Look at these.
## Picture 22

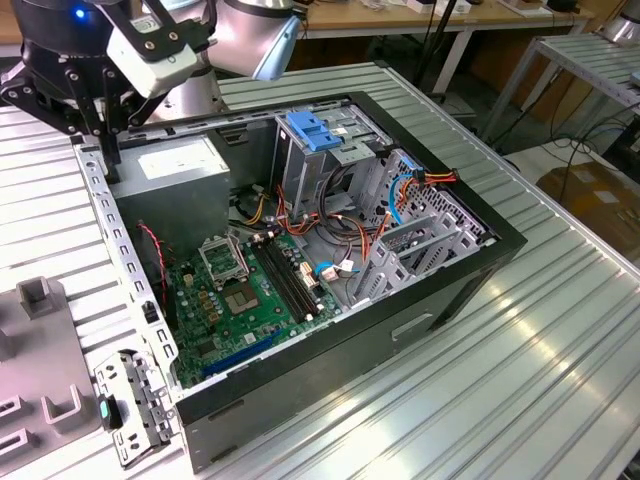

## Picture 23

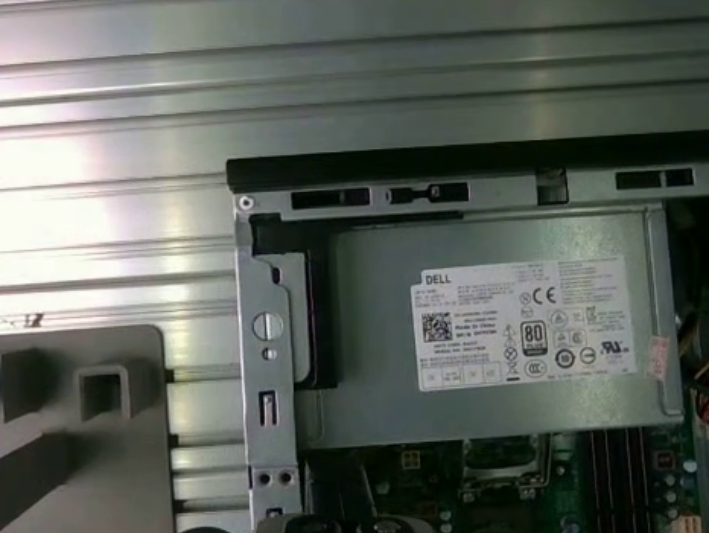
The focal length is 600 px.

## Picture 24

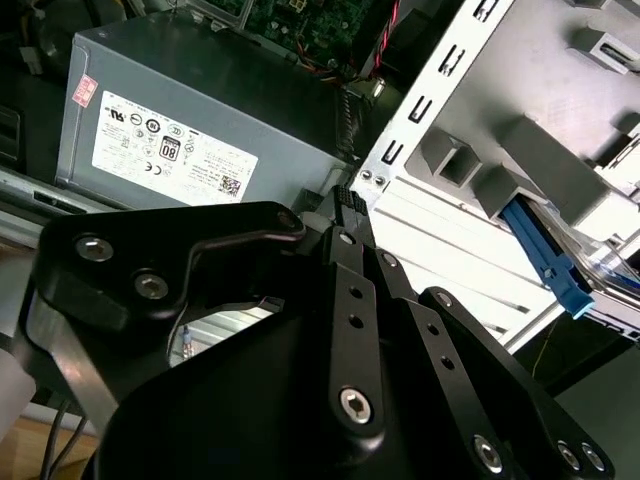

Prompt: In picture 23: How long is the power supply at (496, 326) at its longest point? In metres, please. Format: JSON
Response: {"value_m": 0.121}

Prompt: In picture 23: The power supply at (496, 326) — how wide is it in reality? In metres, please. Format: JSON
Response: {"value_m": 0.080}

